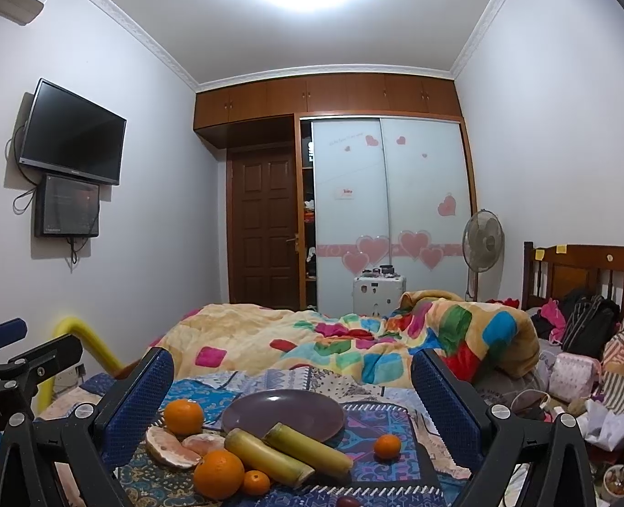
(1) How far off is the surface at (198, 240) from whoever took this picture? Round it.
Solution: 2.6 m
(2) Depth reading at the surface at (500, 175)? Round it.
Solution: 1.7 m
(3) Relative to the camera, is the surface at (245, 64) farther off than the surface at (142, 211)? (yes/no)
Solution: Yes
